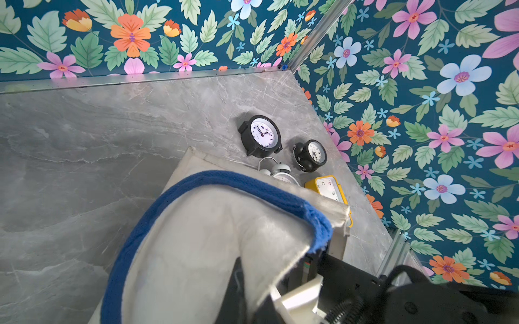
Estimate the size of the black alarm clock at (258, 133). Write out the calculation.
Physical span ≈ 10.7 cm
Endpoints: (253, 116), (267, 156)
Span in the image = √((267 - 253)² + (156 - 116)²) = 42 px
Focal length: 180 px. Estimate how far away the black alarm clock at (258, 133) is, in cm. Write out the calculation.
Distance = focal length · physical span / span in the image = 180 · 10.7 / 42 = 45.9 cm
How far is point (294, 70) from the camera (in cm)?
75.0
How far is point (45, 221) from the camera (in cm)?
26.2
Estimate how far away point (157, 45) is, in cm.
40.1
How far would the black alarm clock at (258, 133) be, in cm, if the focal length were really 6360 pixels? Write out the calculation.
Distance = focal length · physical span / span in the image = 6360 · 10.7 / 42 = 1620.3 cm
